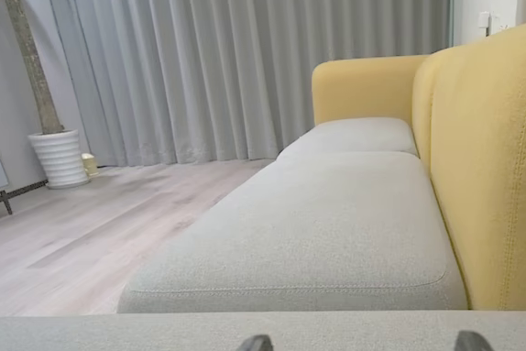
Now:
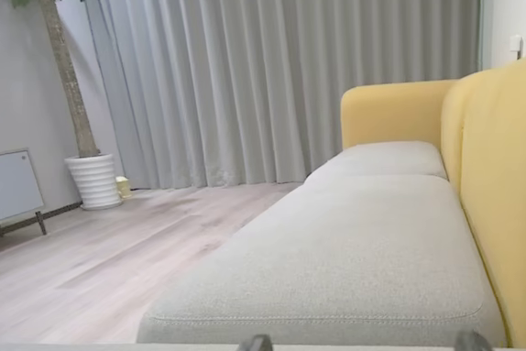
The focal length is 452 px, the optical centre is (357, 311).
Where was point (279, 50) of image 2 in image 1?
[247, 22]
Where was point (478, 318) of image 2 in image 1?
[441, 285]
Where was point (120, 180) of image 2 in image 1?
[86, 157]
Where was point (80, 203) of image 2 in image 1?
[45, 182]
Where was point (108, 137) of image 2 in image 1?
[72, 112]
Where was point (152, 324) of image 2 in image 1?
[132, 297]
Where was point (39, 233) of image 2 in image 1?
[5, 212]
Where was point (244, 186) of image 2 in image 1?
[215, 163]
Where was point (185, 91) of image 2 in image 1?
[151, 64]
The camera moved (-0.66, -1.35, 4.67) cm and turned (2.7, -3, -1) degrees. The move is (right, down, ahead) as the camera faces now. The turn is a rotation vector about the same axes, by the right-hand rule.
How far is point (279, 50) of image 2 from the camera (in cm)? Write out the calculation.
Match in image 1: (247, 22)
Lens distortion: small
With the camera's turn undone = (247, 22) rotated by (-2.7, 3, 1) degrees = (279, 52)
Parallax in y = 52 - 50 = 2 px, too small to triangulate
Depth by eye ~ 342.7 cm
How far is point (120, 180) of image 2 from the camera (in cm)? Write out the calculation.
Match in image 1: (86, 157)
Lens distortion: small
With the camera's turn undone = (86, 157) rotated by (-2.7, 3, 1) degrees = (123, 180)
Parallax in x = 123 - 120 = 3 px, too small to triangulate
Depth by eye ~ 345.6 cm
